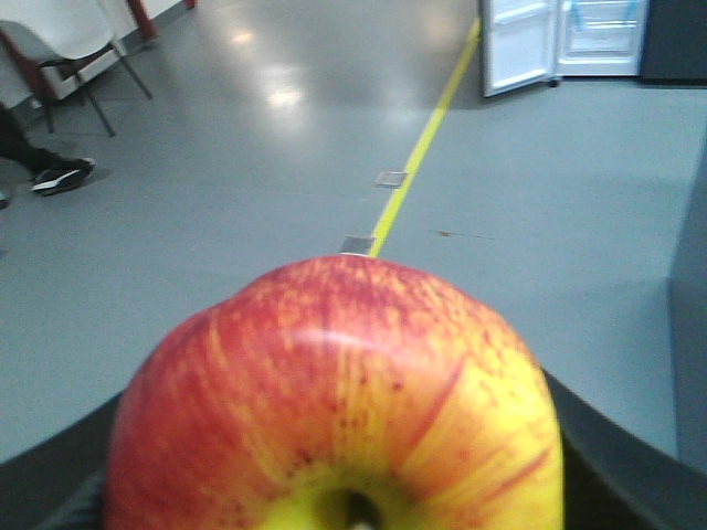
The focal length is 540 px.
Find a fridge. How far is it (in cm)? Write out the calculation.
Pixel: (536, 41)
Edges: (482, 48), (641, 48)
Span in the image = 641 - 482 = 159 px
True span ~ 75.2 cm
Distance = focal length * true span / span in the image = 540 * 75.2 / 159 = 255.4 cm
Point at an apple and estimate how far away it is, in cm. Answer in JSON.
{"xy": [349, 394], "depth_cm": 7.5}
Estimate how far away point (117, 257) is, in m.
2.282
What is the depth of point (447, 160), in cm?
239.2
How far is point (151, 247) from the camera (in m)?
2.292
